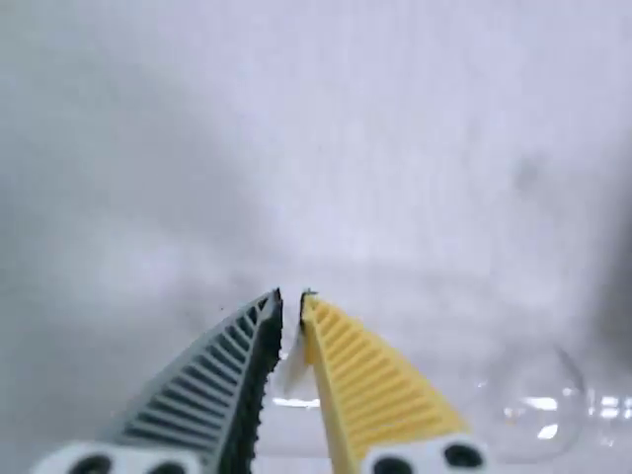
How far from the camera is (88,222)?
141 mm

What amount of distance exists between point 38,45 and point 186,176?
5.3cm

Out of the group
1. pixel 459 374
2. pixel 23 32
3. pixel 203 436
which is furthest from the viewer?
pixel 459 374

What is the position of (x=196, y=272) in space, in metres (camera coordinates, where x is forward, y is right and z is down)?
(0.147, -0.040, 0.011)

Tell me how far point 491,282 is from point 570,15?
80 millimetres

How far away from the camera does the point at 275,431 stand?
169mm

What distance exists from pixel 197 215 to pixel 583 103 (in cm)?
11.8

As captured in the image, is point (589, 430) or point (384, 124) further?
point (589, 430)

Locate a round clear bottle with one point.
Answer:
(538, 416)

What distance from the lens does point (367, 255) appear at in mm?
143

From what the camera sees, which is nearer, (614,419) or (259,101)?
(259,101)

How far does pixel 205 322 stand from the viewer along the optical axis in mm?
153

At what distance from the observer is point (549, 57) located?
123 millimetres

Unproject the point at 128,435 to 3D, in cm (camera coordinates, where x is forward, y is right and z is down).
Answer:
(8.0, -3.4, 3.5)

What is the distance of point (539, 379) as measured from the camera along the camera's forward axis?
16.0 centimetres

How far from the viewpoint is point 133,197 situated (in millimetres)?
138

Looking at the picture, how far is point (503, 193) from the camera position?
0.445 ft

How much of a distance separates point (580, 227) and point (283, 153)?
0.094 m
